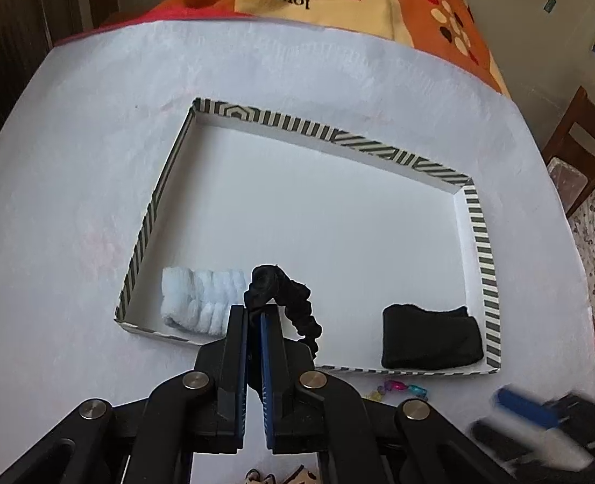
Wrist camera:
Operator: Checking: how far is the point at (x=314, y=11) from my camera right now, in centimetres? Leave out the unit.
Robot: 37.5
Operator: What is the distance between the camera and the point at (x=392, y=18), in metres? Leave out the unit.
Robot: 0.403
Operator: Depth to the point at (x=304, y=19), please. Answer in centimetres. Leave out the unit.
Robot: 36.9
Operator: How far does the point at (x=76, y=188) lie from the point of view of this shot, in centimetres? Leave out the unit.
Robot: 25.3
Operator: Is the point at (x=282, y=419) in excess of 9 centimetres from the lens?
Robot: Nope
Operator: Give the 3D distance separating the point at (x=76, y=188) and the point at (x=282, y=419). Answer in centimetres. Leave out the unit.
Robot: 28.5
